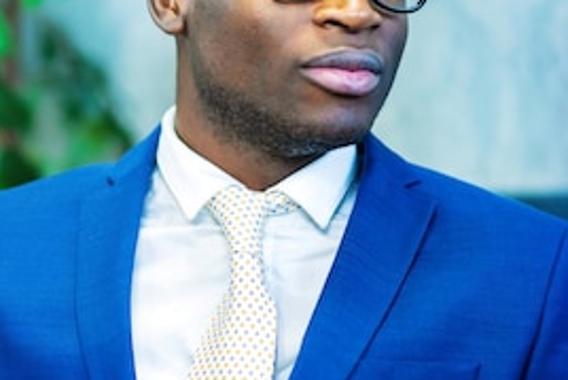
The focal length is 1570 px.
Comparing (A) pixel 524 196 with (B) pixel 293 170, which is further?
(A) pixel 524 196

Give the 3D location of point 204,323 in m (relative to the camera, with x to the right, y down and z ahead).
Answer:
(-0.07, 0.12, 1.47)

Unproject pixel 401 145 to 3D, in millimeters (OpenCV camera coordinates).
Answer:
(192, -73, 2601)

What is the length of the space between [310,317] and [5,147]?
1.34m

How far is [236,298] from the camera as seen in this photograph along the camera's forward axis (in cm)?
145

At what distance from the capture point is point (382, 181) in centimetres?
152

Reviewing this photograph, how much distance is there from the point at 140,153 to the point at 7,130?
1.16 metres

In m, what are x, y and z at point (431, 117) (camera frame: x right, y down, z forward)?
(0.24, -0.12, 2.59)

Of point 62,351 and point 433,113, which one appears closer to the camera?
point 62,351

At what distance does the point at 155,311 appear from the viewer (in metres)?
1.49

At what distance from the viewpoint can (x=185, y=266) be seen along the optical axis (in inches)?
59.4

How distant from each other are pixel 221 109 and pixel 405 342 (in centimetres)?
29

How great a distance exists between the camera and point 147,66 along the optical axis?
2.81 metres

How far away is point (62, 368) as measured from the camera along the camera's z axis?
145cm

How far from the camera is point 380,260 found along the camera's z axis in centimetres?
145

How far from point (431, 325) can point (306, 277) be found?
134mm

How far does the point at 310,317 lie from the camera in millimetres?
1464

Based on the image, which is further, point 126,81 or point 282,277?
point 126,81

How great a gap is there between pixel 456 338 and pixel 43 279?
1.29 ft

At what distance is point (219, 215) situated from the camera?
1.51 meters

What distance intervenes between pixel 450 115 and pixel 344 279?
1.18 metres
